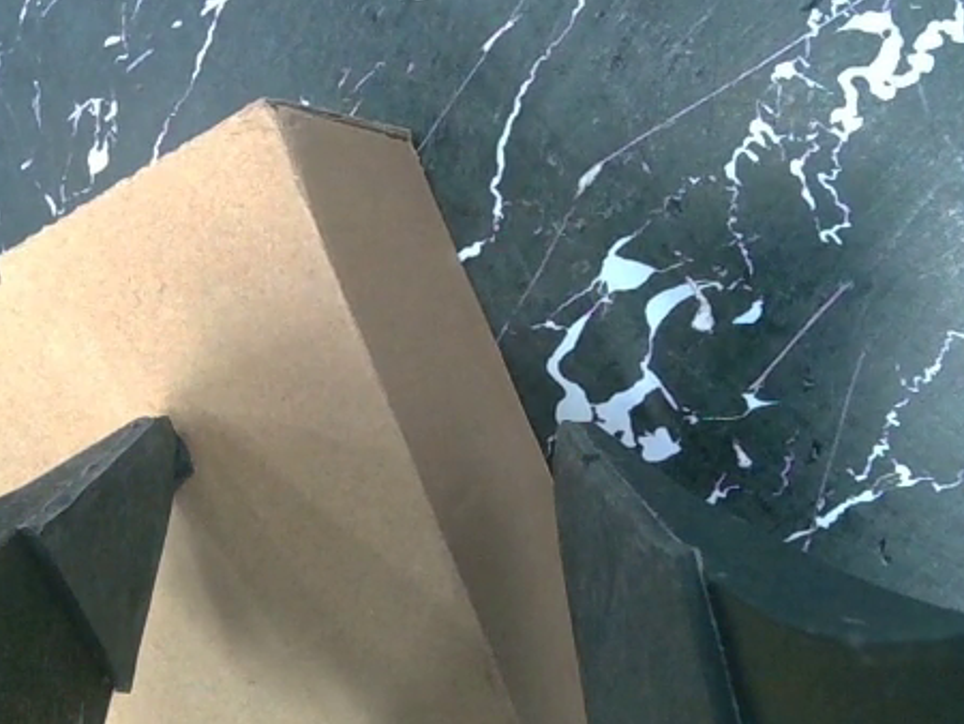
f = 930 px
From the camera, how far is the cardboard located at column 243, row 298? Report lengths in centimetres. 14.4 cm
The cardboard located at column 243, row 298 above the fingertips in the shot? yes
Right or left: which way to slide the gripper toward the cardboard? left
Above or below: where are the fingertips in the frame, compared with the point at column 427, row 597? above
